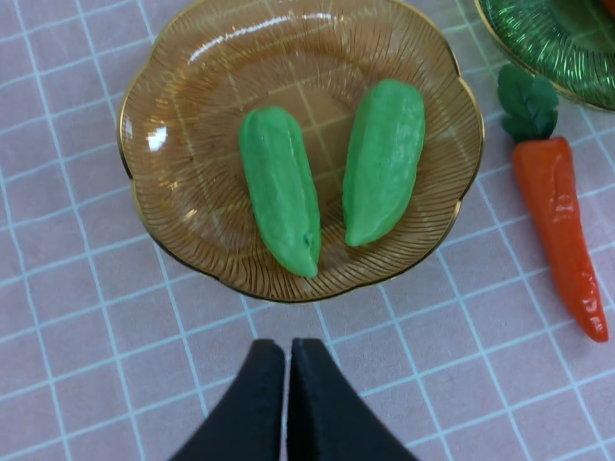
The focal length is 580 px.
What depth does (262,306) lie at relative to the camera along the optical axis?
15.84 inches

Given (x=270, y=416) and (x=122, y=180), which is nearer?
(x=270, y=416)

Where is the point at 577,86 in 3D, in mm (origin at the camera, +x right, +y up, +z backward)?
(198, 106, -443)

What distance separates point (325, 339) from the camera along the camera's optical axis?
15.60 inches

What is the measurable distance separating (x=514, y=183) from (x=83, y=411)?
341 millimetres

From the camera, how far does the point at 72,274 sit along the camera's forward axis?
40.6 cm

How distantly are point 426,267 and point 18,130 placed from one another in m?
0.322

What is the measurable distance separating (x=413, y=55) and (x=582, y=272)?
0.617 feet

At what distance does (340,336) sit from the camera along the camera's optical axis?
0.397 m

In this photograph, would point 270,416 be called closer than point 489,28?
Yes

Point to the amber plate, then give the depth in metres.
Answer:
(149, 191), 0.397 metres

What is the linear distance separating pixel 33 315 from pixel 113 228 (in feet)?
0.268

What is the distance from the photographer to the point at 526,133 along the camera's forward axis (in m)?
0.420

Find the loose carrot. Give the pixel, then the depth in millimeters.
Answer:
[556,218], 391 millimeters

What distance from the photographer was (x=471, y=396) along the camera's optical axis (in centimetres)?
38.9

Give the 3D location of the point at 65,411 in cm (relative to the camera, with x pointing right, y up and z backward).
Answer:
(-16.4, -12.3, -38.3)

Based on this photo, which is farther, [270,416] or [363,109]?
[363,109]

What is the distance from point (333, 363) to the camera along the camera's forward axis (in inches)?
3.97

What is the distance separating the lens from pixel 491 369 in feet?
1.290
